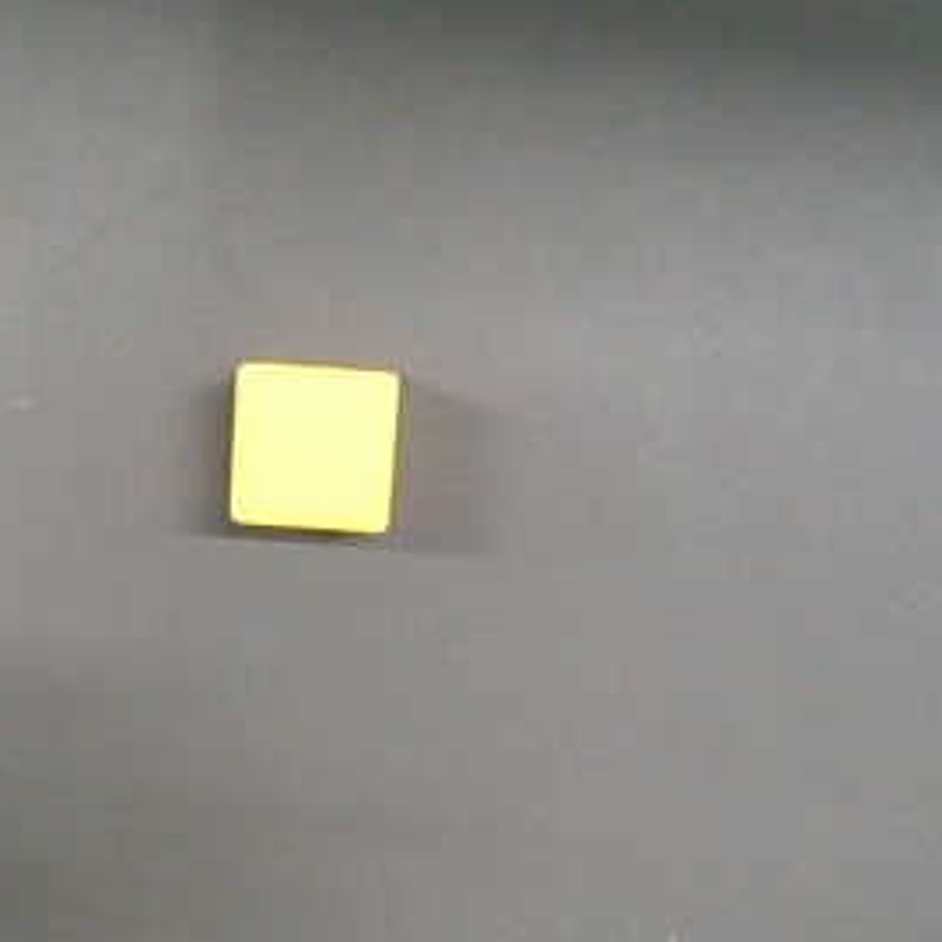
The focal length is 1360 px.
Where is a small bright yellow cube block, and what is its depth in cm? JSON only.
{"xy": [313, 428], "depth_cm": 42.9}
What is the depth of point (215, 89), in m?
0.453
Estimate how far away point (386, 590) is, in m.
0.485
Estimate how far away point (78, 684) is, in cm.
49.7
